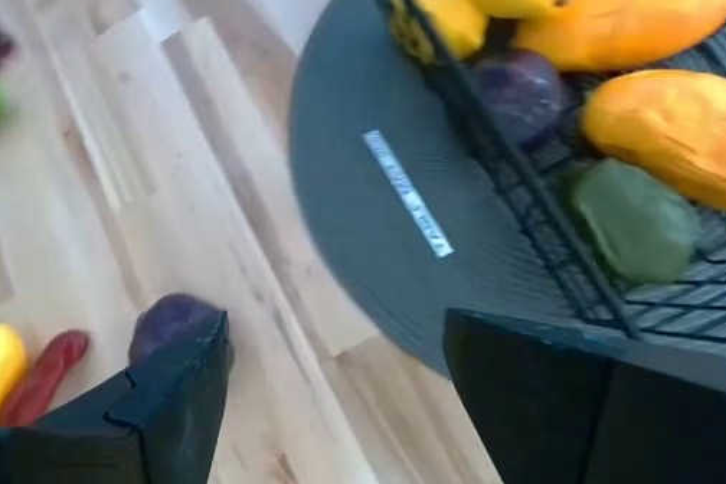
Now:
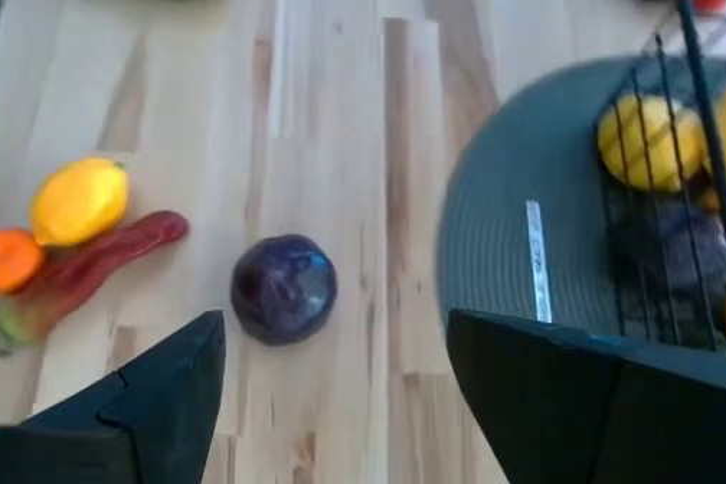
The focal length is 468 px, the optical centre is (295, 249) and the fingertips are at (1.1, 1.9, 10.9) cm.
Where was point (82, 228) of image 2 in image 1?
out of view
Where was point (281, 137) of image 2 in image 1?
[124, 204]
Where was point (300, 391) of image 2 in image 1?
[253, 425]
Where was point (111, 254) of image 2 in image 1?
[27, 403]
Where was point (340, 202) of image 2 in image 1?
[200, 231]
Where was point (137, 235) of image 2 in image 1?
[39, 374]
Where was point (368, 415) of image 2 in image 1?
[321, 412]
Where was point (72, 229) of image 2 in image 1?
out of view
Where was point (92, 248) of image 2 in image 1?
[8, 408]
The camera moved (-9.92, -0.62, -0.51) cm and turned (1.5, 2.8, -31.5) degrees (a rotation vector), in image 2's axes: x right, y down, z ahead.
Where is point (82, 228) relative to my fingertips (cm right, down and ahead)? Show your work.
In image 1: out of view, so can't triangulate
Estimated depth ≈ 28.4 cm
Right of the camera = (x - centre x) × depth / focal length = (82 - 295) × 28.4 / 468 = -12.9 cm
Down from the camera = (y - centre y) × depth / focal length = (228 - 249) × 28.4 / 468 = -1.3 cm
From the fingertips = (right, down, depth) - fingertips = (-12.9, -1.3, 28.4) - (1.1, 1.9, 10.9) = (-14.0, -3.2, 17.5) cm
Would closing now pinch that exact spot? no
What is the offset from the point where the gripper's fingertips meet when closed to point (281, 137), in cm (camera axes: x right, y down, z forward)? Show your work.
In image 1: (124, 204)
Lens distortion: small
With the camera's turn undone = (124, 204) rotated by (-1.5, -2.8, 31.5) degrees = (146, 125)
Disparity in x = 146 - 281 = -135 px
Pixels from centre = 146 - 295 = -149 px
Depth = (focal length × move right - pixels from centre × move ahead) / disparity = (468 × (-9.92) - (-149) × (-0.51)) / (-135) = (-4642.56 - 75.99) / (-135) = -4718.55 / (-135) = 35.0 cm
Right of the camera = (x - centre x) × depth / focal length = (281 - 295) × 35.0 / 468 = -1.0 cm
Down from the camera = (y - centre y) × depth / focal length = (137 - 249) × 35.0 / 468 = -8.4 cm
From the fingertips = (right, down, depth) - fingertips = (-1.0, -8.4, 35.0) - (1.1, 1.9, 10.9) = (-2.1, -10.3, 24.1) cm
Would closing now pinch that exact spot? no
